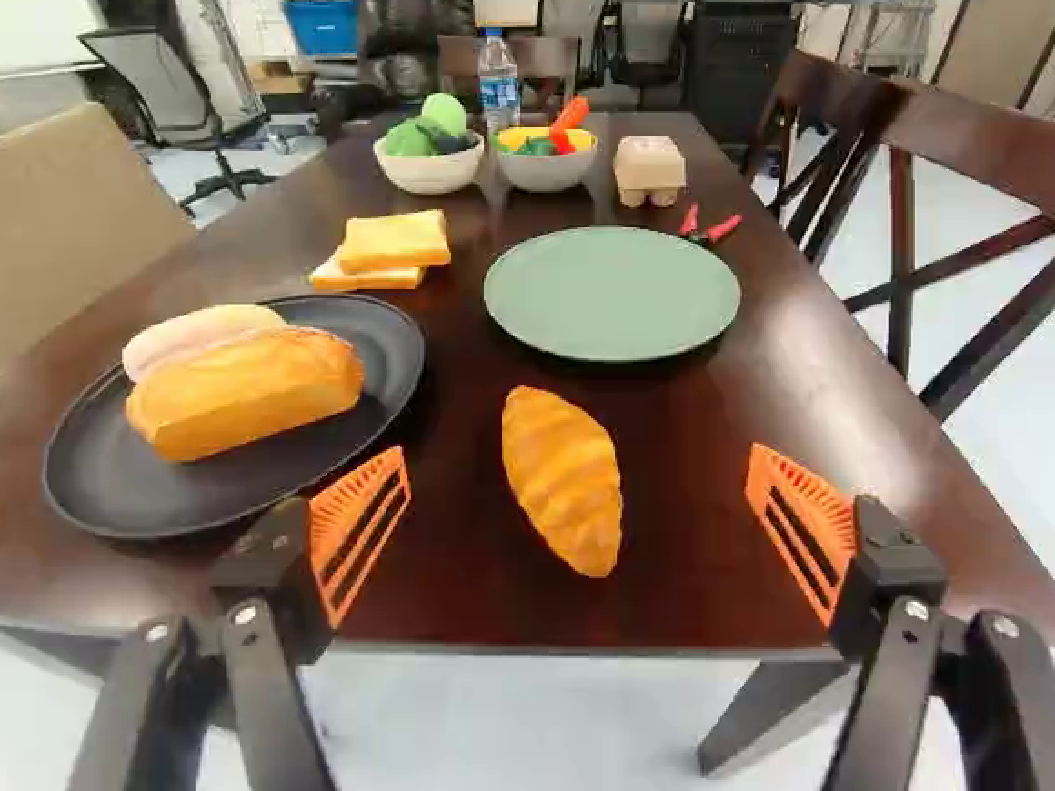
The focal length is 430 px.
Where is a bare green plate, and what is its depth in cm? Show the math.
Position in the image: (613, 295)
Edges: (482, 295), (739, 295)
Span in the image = 739 − 482 = 257 px
True span ≈ 25.5 cm
Distance from the camera = focal length × true span / span in the image = 430 × 25.5 / 257 = 42.7 cm
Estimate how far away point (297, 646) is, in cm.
11.4
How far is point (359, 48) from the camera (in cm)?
265.1
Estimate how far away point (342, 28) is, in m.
2.95
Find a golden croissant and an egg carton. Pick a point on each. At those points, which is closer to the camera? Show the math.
Golden croissant: at (564, 480), depth ≈ 24.0 cm
Egg carton: at (650, 170), depth ≈ 60.4 cm
Compare the depths: 24.0 < 60.4
Answer: golden croissant
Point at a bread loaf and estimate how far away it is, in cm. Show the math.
Position in the image: (248, 395)
Edges: (227, 341), (260, 439)
Span in the image = √((260 − 227)² + (439 − 341)²) = 103 px
True span ≈ 7.0 cm
Distance from the camera = focal length × true span / span in the image = 430 × 7.0 / 103 = 29.2 cm
